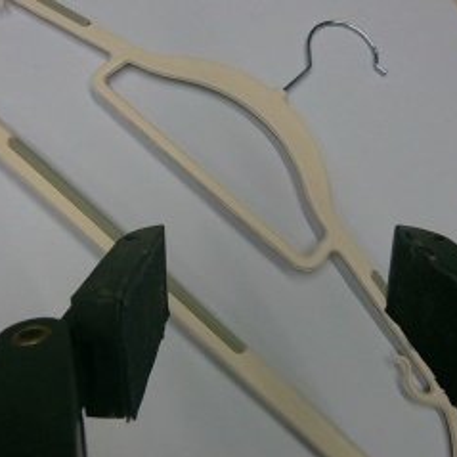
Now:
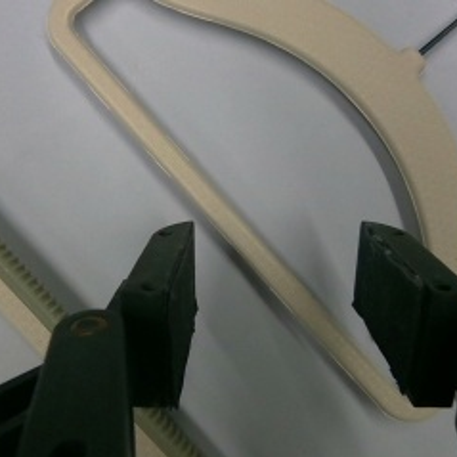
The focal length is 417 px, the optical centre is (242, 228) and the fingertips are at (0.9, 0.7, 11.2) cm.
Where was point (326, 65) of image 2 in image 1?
[239, 98]
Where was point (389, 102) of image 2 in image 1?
[273, 113]
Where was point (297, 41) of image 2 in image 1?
[221, 85]
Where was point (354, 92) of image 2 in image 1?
[256, 111]
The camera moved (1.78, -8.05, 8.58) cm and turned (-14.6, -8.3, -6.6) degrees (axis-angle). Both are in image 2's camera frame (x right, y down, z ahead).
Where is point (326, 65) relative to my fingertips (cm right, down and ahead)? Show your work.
Match in image 1: (239, 98)
Lens distortion: small
Without the rotation = (239, 98) rotated by (14.6, 8.3, 6.6) degrees = (327, -30)
Shift in y = -30 - 65 = -95 px
Pixels from centre = -30 - 228 = -258 px
Depth = (focal length · move down - pixels from centre · move ahead) / shift = (417 · (-8.05) - (-258) · 8.58) / (-95) = (-3356.85 - (-2213.64)) / (-95) = -1143.21 / (-95) = 12.0 cm
Right of the camera = (x - centre x) · depth / focal length = (326 - 242) · 12.0 / 417 = 2.4 cm
Down from the camera = (y - centre y) · depth / focal length = (65 - 228) · 12.0 / 417 = -4.7 cm
From the fingertips = (right, down, depth) - fingertips = (2.4, -4.7, 12.0) - (0.9, 0.7, 11.2) = (1.5, -5.4, 0.8) cm
Between the fingers? no
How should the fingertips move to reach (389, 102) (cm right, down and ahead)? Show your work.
Match in image 1: (273, 113)
Lens distortion: small
Without the rotation = (273, 113) rotated by (14.6, 8.3, 6.6) degrees = (364, -9)
Shift in y = -9 - 102 = -111 px
Pixels from centre = -9 - 228 = -237 px
Depth = (focal length · move down - pixels from centre · move ahead) / shift = (417 · (-8.05) - (-237) · 8.58) / (-111) = (-3356.85 - (-2033.46)) / (-111) = -1323.39 / (-111) = 11.9 cm
Right of the camera = (x - centre x) · depth / focal length = (389 - 242) · 11.9 / 417 = 4.2 cm
Down from the camera = (y - centre y) · depth / focal length = (102 - 228) · 11.9 / 417 = -3.6 cm
From the fingertips = (right, down, depth) - fingertips = (4.2, -3.6, 11.9) - (0.9, 0.7, 11.2) = (3.3, -4.3, 0.7) cm
Between the fingers? no
